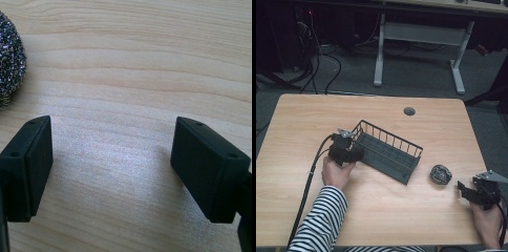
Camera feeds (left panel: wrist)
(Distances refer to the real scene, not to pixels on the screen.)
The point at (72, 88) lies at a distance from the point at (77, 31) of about 0.049 m.
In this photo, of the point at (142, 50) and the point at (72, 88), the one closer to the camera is the point at (72, 88).
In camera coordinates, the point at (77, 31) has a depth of 0.149 m.
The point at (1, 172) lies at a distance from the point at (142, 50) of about 0.114 m.
